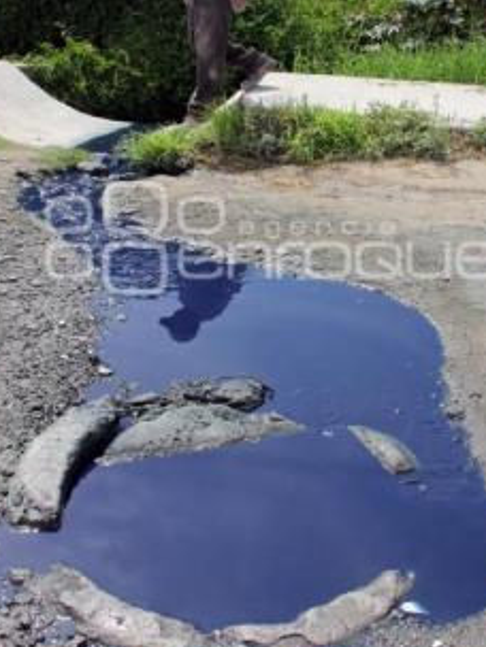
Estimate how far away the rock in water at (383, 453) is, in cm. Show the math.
Edges: (356, 425), (406, 474)
Physical size ≈ 23.9 cm
Apparent size = sqrt((406 - 356)^2 + (474 - 425)^2) = 70 px
Focal length ≈ 1160 px
Distance from the camera = focal length * physical size / apparent size = 1160 * 23.9 / 70 = 396.1 cm
